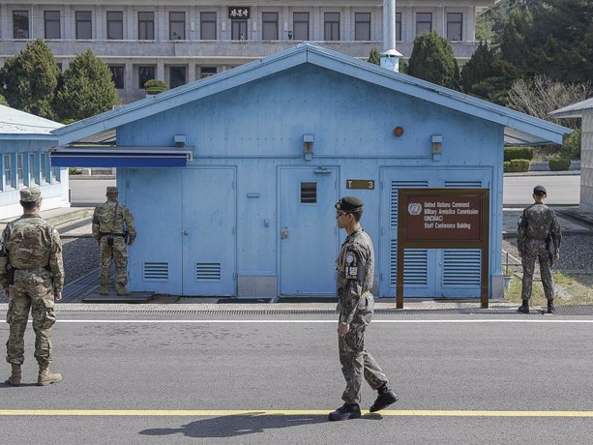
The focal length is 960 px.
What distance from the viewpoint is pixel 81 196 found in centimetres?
4136

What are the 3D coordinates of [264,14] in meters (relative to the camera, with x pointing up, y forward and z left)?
(15.38, 71.05, 2.37)

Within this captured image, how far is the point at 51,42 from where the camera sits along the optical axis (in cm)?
7003

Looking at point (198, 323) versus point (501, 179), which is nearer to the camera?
point (198, 323)

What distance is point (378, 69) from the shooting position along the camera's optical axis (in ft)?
50.3

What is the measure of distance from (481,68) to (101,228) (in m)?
48.6

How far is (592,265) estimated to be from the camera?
756 inches

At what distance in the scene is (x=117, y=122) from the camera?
15539mm

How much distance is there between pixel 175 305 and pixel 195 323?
1.81m

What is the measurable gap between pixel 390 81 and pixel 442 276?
10.8 ft

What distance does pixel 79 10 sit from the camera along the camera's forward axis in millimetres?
70725

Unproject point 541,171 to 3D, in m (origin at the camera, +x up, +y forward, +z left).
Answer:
(2.85, 53.80, -13.72)

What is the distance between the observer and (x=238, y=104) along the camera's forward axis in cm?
1583

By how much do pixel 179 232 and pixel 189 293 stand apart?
1.03 m

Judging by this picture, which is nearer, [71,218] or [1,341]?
[1,341]

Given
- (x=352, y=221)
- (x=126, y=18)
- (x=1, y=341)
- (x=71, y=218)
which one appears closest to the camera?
(x=352, y=221)

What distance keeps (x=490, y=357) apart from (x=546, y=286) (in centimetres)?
336

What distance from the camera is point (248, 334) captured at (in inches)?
489

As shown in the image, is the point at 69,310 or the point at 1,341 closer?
the point at 1,341

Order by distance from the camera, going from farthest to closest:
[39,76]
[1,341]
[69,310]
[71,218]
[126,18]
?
[126,18]
[39,76]
[71,218]
[69,310]
[1,341]

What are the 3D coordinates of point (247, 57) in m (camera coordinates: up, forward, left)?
(12.03, 69.92, 3.60)

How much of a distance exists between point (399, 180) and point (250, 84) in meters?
2.92

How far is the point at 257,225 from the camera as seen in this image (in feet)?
52.0
